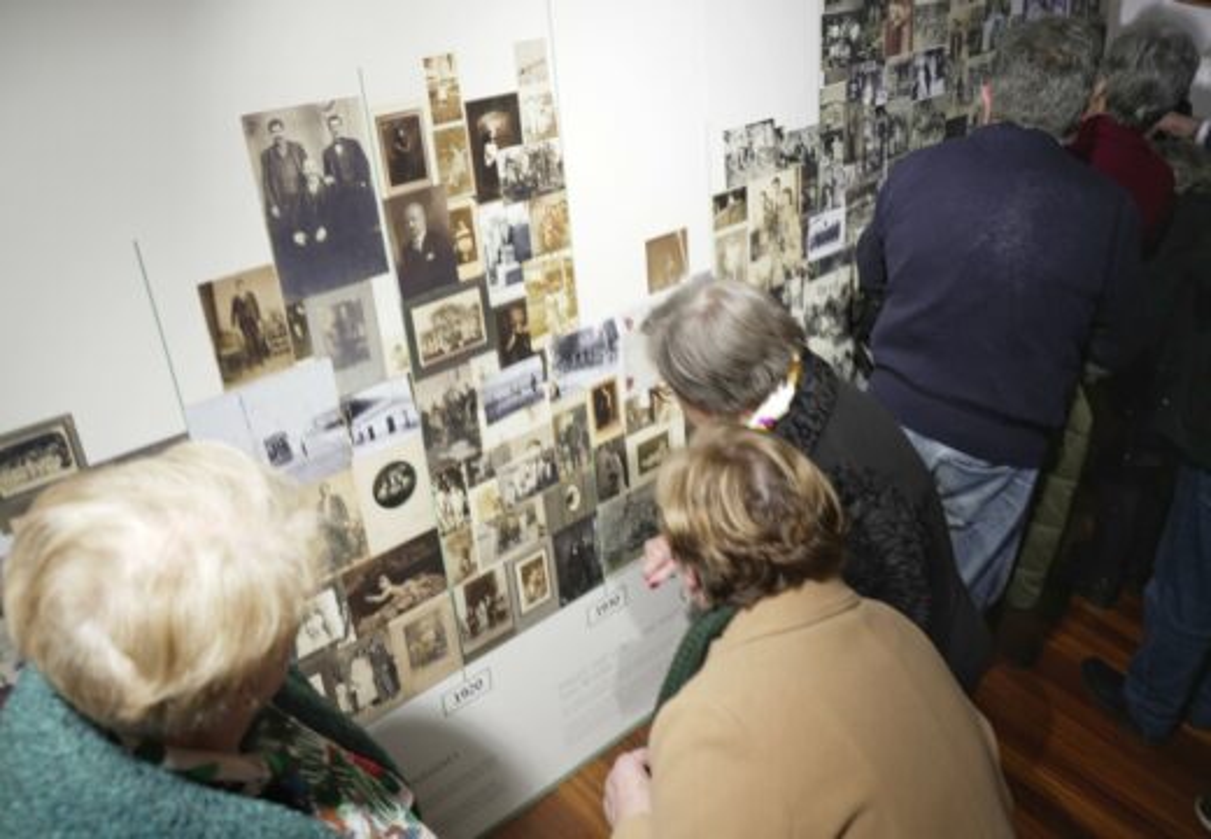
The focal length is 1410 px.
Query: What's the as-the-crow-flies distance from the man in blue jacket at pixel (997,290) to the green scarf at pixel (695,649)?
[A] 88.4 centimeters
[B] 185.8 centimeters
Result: A
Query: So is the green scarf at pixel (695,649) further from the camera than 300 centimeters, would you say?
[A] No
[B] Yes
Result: A
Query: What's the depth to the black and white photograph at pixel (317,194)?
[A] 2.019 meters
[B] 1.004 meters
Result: A
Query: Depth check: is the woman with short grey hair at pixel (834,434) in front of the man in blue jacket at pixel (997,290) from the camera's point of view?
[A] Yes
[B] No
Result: A
